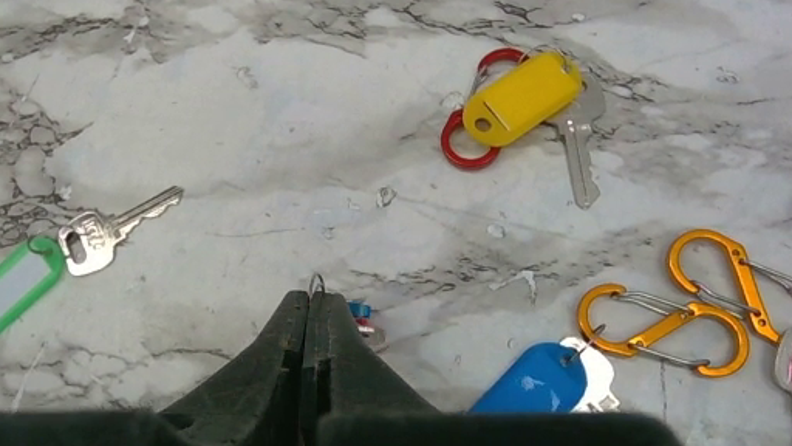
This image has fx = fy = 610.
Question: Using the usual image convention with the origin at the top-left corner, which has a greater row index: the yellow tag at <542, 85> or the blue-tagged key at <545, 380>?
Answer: the blue-tagged key

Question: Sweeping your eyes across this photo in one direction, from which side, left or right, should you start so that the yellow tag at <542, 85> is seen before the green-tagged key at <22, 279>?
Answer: right

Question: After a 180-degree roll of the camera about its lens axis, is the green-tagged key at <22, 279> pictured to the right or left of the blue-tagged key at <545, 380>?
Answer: right

